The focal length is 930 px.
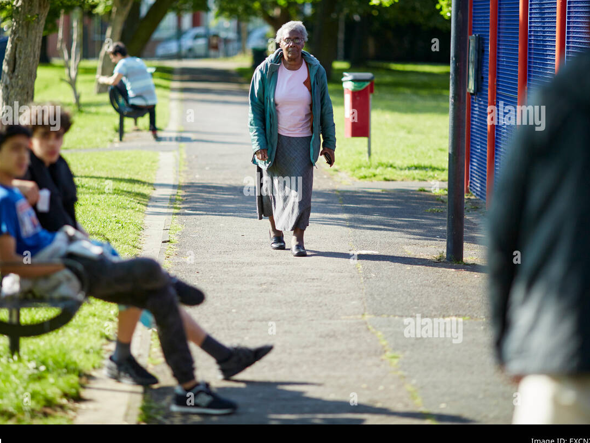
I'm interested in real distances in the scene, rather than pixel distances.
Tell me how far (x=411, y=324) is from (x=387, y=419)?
5.07ft

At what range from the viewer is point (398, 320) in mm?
5816

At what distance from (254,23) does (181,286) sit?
244 feet

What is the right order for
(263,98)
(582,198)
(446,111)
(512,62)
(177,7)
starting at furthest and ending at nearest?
(177,7) → (446,111) → (512,62) → (263,98) → (582,198)

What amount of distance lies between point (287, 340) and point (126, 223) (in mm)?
3707

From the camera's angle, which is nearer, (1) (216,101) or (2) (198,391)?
(2) (198,391)

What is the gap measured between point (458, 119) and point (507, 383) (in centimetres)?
316

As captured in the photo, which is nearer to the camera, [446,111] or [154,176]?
[154,176]

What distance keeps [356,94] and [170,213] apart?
4.72 m

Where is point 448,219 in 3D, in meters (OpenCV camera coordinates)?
(1.23, -0.01, 7.44)

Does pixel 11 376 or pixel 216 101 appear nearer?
pixel 11 376

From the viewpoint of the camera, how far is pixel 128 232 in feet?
27.3

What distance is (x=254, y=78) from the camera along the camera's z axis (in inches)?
301

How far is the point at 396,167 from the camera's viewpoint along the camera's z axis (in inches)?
515

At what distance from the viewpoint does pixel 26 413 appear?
4.16 m

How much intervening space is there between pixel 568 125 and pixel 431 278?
15.5 feet

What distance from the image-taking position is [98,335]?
213 inches

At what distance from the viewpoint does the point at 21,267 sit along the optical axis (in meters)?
4.09

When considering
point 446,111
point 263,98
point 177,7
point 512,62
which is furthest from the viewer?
point 177,7

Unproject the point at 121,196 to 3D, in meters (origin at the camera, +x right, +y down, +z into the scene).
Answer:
(-1.93, -0.27, 10.25)

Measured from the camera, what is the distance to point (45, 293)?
166 inches

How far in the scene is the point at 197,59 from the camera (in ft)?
192
